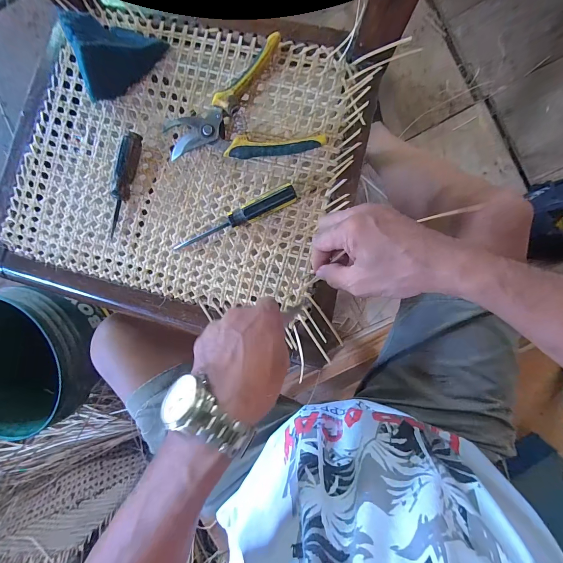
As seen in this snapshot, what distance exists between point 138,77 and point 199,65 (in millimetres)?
78

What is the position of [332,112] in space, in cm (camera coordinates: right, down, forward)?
(6.1, -20.4, 35.9)

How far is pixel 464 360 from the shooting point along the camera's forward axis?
0.383 metres

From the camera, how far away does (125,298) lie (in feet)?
1.279

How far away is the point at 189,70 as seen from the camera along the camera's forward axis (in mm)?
373

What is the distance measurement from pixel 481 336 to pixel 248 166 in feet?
1.196

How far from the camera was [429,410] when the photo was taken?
1.275 feet

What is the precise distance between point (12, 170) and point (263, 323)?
1.344ft

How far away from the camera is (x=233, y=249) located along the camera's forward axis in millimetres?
377

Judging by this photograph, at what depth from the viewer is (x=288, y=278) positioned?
0.372 meters

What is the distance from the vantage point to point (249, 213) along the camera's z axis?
13.89 inches

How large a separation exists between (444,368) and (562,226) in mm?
424

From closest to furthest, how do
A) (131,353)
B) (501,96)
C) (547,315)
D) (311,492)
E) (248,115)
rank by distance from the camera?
(547,315) < (311,492) < (248,115) < (131,353) < (501,96)

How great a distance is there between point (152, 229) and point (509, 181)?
82.7 cm

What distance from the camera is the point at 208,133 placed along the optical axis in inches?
14.10

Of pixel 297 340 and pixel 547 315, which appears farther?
pixel 297 340

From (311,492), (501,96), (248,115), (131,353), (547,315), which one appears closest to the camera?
(547,315)

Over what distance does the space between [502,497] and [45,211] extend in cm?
61.8

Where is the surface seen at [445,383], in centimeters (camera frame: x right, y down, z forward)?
(21.3, 13.3, 38.8)

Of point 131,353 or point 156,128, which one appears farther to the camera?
point 131,353

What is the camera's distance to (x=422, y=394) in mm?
397

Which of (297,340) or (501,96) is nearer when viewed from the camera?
(297,340)

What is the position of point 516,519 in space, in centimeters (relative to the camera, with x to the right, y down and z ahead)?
(22.1, 22.3, 27.9)
